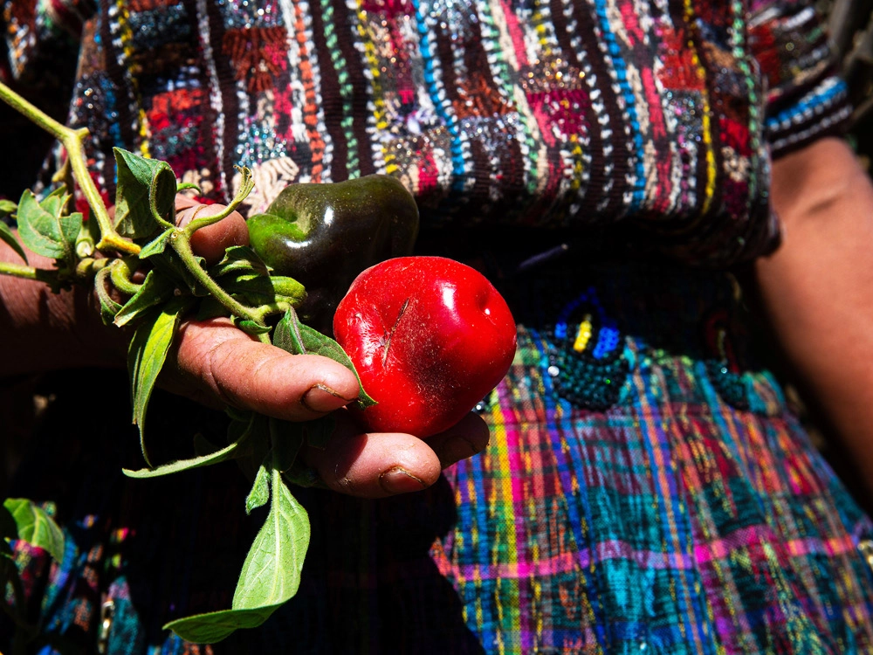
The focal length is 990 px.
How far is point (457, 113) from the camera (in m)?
0.361
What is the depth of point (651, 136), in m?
0.381
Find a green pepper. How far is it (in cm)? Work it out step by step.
Location: (333, 236)
Endpoints: (271, 265), (414, 199)
Span in the image = sqrt((414 - 271)^2 + (265 - 199)^2) = 157 px
Physical span: about 4.7 cm
Depth = focal length * physical span / span in the image = 990 * 4.7 / 157 = 29.6 cm
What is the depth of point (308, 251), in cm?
28.9
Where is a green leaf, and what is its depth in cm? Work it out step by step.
Location: (260, 572)
Endpoints: (211, 642), (302, 507)
Span in the image = sqrt((302 - 211)^2 + (642 - 507)^2) = 163 px
Physical span: about 4.0 cm
Depth = focal length * physical span / span in the image = 990 * 4.0 / 163 = 24.3 cm
